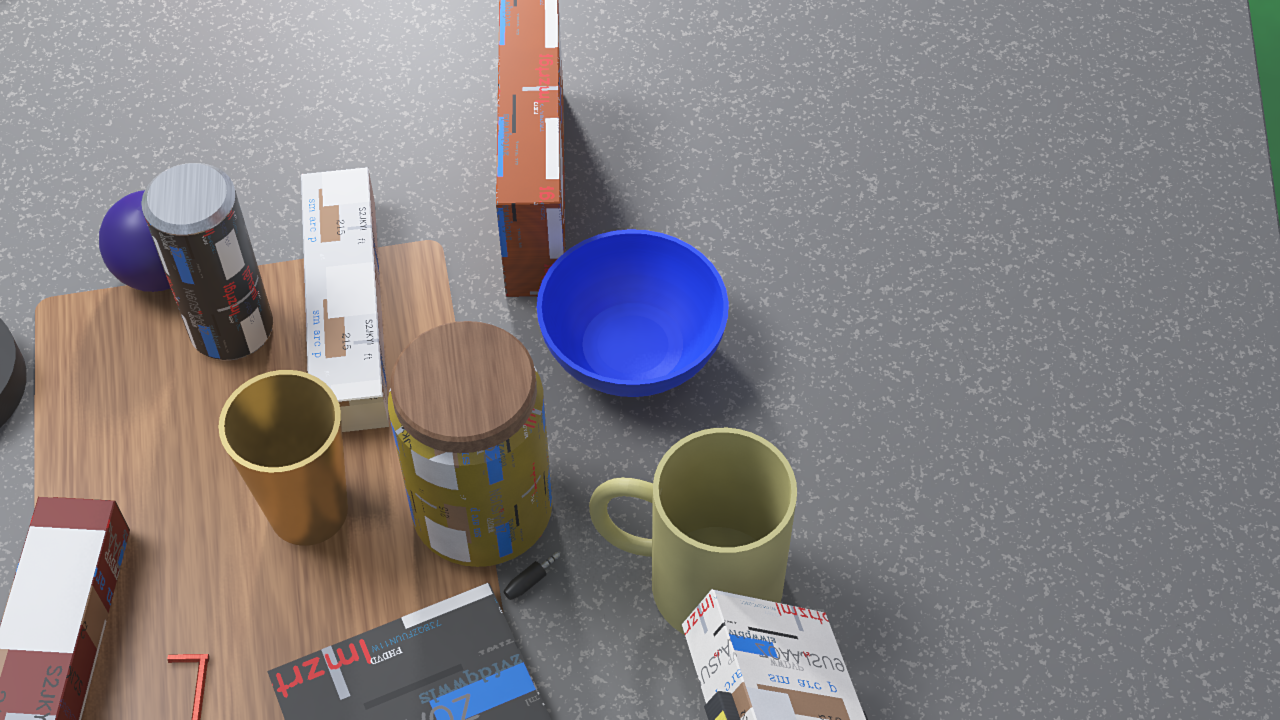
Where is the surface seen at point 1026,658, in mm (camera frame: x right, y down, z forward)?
(217, 167, 983)

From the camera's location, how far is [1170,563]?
1017 millimetres

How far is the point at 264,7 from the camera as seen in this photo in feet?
4.172

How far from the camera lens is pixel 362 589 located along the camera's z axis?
3.299 ft

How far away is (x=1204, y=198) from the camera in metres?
1.171

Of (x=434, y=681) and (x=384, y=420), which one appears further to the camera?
(x=384, y=420)

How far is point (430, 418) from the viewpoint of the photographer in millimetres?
906

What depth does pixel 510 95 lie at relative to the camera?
1096 millimetres

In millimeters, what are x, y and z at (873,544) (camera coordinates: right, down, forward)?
(136, 108, 1024)

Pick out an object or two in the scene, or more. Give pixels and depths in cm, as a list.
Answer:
- plug (528, 578): 100.0 cm
- box (530, 143): 107.3 cm

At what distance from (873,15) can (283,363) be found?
496 millimetres

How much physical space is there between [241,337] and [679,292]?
0.273 m

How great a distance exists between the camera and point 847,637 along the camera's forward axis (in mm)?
990

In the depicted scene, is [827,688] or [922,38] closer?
[827,688]

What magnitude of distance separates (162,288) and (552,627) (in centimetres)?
33.6

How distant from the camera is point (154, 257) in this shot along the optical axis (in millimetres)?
1080

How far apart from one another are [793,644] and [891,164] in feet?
1.360

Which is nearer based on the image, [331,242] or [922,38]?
[331,242]
